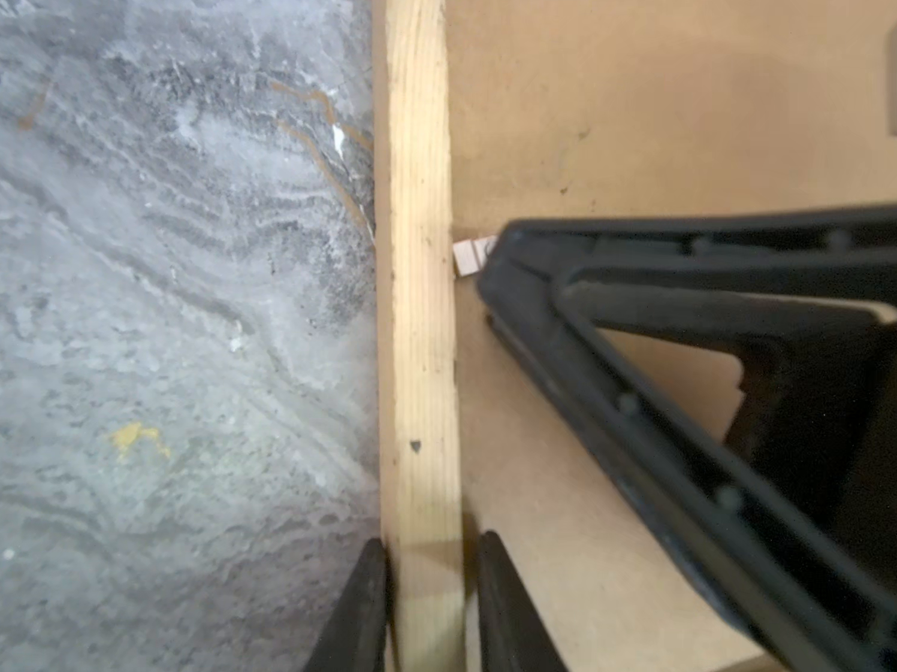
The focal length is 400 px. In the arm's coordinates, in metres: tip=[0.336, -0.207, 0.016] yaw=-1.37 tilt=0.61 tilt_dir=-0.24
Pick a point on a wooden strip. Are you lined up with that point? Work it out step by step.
Wooden strip: at (421, 515)
Spot straight below the gripper: (428, 562)
Gap right in the image ≈ -0.004 m
Gap up in the image ≈ 0.014 m
Image right, in the arm's axes = (cos(yaw), sin(yaw)) = (cos(-1.37), sin(-1.37)) = (0.199, -0.980)
Image up, in the arm's axes = (-sin(yaw), cos(yaw)) = (0.980, 0.199)
Move = gap right · image right + gap up · image up = -0.004 · (0.199, -0.980) + 0.014 · (0.980, 0.199) = (0.013, 0.007) m
Goal = tip + move = (0.336, -0.207) + (0.013, 0.007) = (0.349, -0.200) m
Length of the move = √(0.013² + 0.007²) = 0.015 m
Lined up (within 0.02 m)? 0.015 < 0.02, so yes
